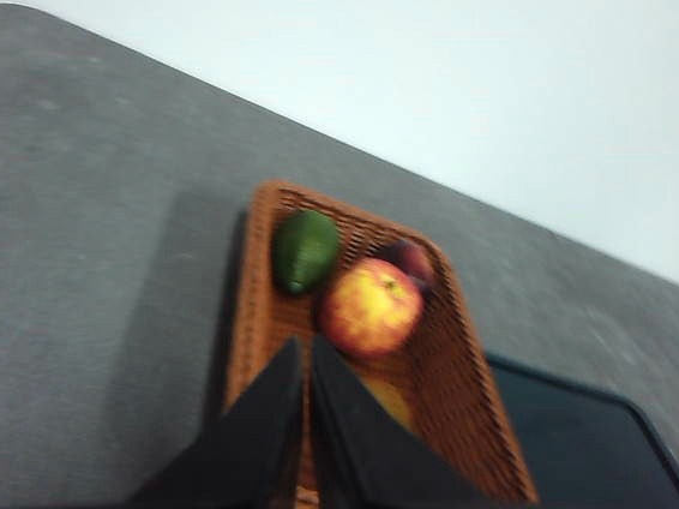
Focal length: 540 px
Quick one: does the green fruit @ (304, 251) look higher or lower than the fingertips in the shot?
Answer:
higher
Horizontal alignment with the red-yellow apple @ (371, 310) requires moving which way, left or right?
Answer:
right
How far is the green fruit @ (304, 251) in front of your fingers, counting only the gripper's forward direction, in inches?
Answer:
~11 in
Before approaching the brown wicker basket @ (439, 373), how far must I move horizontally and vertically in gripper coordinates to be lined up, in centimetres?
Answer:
10 cm right, 19 cm down
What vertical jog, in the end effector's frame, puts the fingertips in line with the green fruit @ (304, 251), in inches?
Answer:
4 in down
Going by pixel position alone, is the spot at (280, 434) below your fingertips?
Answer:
yes
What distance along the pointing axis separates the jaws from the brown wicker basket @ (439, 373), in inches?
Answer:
~10 in
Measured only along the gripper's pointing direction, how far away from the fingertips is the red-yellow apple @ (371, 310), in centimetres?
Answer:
~23 cm
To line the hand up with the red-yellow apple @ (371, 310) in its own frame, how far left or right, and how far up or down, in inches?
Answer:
2 in right, 5 in down
